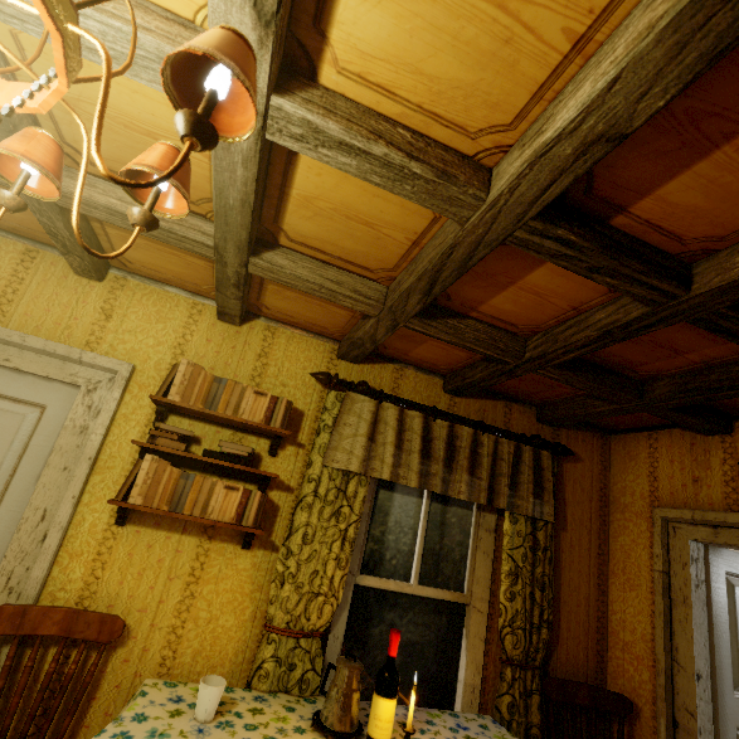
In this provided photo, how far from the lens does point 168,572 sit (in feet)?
7.13

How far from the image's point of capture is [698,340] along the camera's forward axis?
195cm

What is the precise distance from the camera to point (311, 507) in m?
2.34

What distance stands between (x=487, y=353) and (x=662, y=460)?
6.03 ft

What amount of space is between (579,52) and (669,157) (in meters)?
0.42

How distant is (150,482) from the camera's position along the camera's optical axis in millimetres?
2043

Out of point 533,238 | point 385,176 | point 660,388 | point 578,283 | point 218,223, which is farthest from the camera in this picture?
point 660,388

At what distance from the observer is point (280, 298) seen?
2.42 m

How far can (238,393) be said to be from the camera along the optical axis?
2305 millimetres

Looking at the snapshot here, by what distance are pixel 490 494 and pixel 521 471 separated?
0.99ft

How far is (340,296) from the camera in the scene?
2008 mm

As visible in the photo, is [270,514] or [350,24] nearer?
[350,24]

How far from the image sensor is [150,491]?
2.03 m

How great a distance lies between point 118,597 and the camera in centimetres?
207

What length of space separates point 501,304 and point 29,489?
8.67ft

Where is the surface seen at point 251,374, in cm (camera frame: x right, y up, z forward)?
(-77, -3, 259)

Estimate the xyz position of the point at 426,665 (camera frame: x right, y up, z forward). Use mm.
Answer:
(358, -1889, 2576)

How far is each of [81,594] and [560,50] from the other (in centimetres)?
290

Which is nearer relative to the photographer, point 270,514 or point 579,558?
point 270,514

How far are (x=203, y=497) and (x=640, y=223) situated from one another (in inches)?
88.8

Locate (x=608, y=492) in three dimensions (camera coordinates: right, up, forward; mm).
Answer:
(1945, -1007, 3342)

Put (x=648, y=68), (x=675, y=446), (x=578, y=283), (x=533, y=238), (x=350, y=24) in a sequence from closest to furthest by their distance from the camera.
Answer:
(x=648, y=68), (x=350, y=24), (x=533, y=238), (x=578, y=283), (x=675, y=446)
